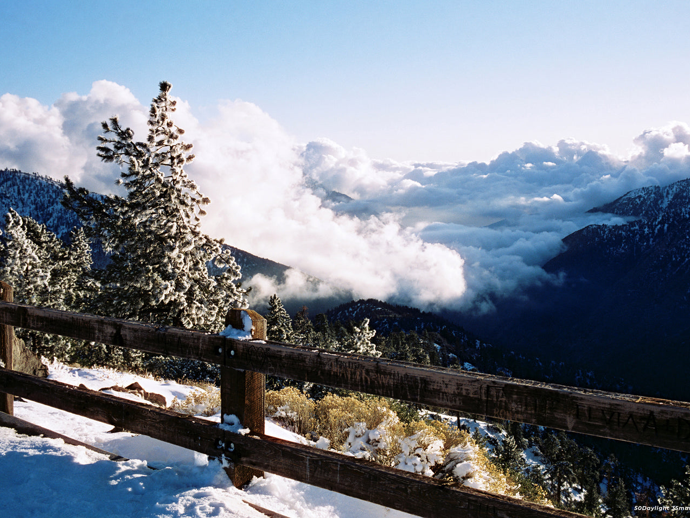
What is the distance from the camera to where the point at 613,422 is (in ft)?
7.79

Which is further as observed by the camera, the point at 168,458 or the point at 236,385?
the point at 168,458

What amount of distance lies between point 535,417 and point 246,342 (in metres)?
2.13

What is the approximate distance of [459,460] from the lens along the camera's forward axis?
5.50 m

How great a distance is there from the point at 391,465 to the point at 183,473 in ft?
10.9

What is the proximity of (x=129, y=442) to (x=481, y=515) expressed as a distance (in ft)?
13.4

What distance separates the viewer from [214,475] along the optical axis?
368cm

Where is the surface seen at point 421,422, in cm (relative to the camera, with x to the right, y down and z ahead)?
(140, 299, 808)

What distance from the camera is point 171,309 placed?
1842 cm

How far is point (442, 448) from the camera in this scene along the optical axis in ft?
21.8

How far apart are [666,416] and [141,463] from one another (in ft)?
13.1

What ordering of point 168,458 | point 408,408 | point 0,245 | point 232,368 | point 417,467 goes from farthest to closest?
point 0,245 → point 408,408 → point 417,467 → point 168,458 → point 232,368

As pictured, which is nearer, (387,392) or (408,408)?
(387,392)

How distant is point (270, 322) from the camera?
4410cm

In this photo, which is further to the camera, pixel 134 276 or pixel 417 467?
pixel 134 276

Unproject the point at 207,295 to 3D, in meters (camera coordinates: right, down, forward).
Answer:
(-5.98, 1.61, 19.57)

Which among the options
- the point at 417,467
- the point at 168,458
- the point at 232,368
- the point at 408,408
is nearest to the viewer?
the point at 232,368

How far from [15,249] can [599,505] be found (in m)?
72.5

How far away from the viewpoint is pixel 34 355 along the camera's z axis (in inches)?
396

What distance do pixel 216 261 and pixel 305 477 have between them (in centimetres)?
1669

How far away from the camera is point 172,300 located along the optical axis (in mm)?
18402

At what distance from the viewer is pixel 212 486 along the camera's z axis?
3651 mm

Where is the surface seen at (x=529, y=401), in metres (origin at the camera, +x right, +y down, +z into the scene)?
(1.09, 0.84, 2.57)
